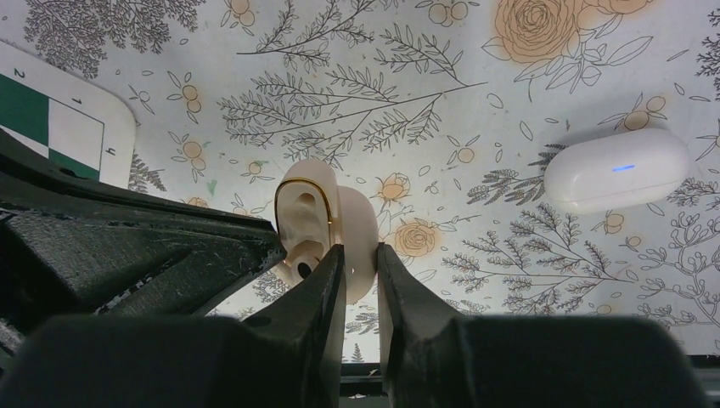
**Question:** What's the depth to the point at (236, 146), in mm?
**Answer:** 233 millimetres

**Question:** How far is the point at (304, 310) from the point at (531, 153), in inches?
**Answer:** 7.0 inches

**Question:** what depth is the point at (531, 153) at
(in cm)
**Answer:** 20.9 centimetres

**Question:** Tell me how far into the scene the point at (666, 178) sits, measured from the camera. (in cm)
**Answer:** 18.1 centimetres

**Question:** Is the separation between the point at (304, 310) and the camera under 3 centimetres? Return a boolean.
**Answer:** false

